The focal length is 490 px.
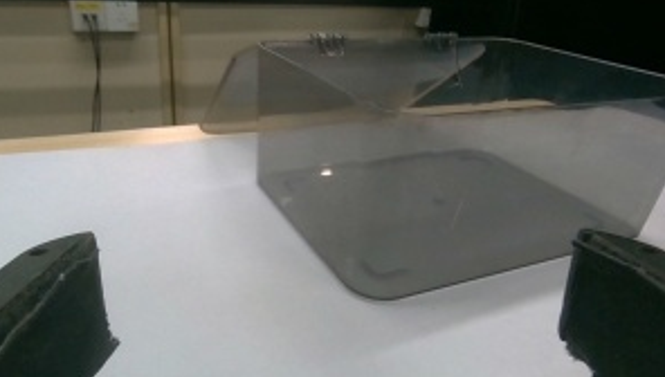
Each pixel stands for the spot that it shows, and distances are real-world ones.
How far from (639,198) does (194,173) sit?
28.8 cm

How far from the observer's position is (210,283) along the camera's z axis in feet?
0.78

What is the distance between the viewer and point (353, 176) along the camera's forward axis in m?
0.23

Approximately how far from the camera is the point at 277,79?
288 millimetres

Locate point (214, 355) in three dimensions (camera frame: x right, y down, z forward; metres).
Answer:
(-0.050, 0.070, 0.196)

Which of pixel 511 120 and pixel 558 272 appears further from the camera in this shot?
pixel 558 272

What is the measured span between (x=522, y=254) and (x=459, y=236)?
5.6 cm

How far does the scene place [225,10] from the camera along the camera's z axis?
4.797 ft

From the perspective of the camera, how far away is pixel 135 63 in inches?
54.09

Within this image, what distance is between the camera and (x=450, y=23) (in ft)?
4.73

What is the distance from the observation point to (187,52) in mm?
1460

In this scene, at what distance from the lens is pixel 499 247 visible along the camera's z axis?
0.880ft

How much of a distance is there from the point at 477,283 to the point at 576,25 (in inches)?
51.47

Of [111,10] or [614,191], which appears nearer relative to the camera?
[614,191]

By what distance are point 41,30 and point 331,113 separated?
4.225ft

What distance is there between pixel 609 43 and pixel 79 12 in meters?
1.33

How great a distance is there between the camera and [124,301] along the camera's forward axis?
0.715ft

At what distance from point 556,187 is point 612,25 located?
3.957ft

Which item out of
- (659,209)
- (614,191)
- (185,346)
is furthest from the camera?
(659,209)

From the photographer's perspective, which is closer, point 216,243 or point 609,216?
point 216,243

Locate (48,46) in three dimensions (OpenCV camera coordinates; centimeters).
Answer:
(-75.3, -37.9, 123.6)

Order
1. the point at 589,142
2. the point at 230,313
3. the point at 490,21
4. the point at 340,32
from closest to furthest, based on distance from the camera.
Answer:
the point at 230,313, the point at 589,142, the point at 490,21, the point at 340,32

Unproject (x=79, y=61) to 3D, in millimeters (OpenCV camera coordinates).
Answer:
(-693, -349, 1286)
